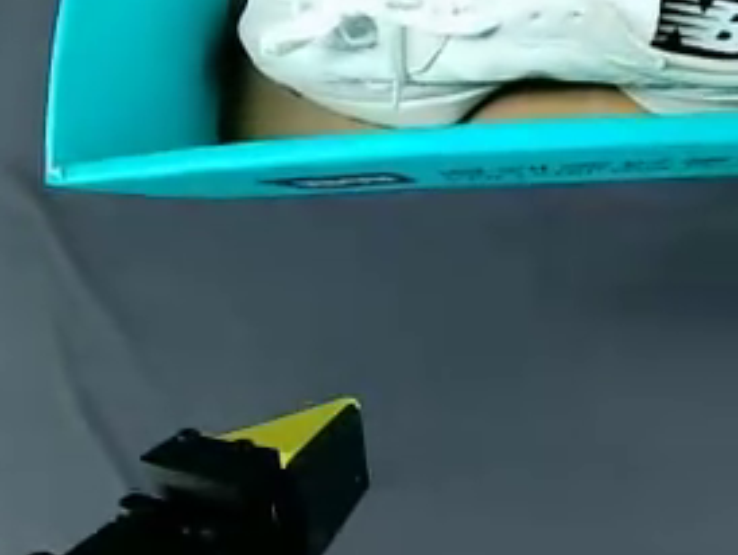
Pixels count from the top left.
Which sits in front relative to the camera, point (383, 138) or point (340, 103)? -> Point (383, 138)
Based on this photo, what's the distance between point (383, 138) and point (340, 103), in centimetres? Roughly is fine. Say it as you would aloud. -> Twelve centimetres
Estimate how far from the lens point (402, 408) is. Report lengths in centimetres. Roughly is fine. Say it as you would aloud. -> Thirty-one centimetres
Looking at this photo, what's the depth of point (537, 510), in centimetres? Roughly is fine. Say it as you would aloud. -> Thirty centimetres
the depth at point (311, 392), in centimetres? Roughly is fine. Say it as you would aloud. -> Thirty-three centimetres
What's the z-distance of point (434, 459) from the camera, in centimetres? Roughly is fine. Say it as you would aloud. -> Thirty-one centimetres
